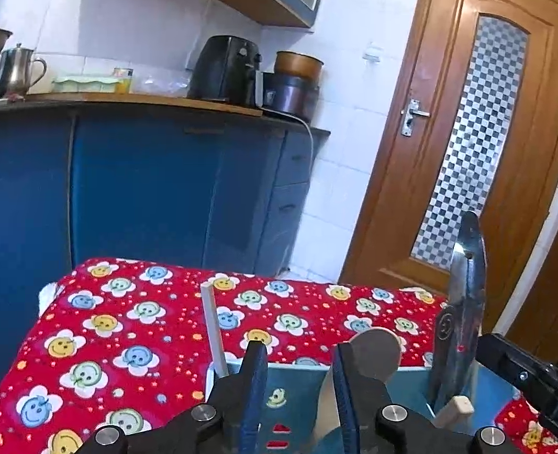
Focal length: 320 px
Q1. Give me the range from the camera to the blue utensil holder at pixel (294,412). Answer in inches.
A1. About 5.8 inches

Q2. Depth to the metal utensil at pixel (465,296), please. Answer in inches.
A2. About 5.7 inches

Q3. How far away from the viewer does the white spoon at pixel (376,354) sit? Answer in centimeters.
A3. About 13.3 centimeters

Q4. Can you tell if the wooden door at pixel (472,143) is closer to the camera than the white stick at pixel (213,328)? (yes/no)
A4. No

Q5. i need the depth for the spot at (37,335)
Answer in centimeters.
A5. About 23.2 centimeters

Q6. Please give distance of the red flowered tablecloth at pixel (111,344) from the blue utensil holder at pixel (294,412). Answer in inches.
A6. About 7.7 inches

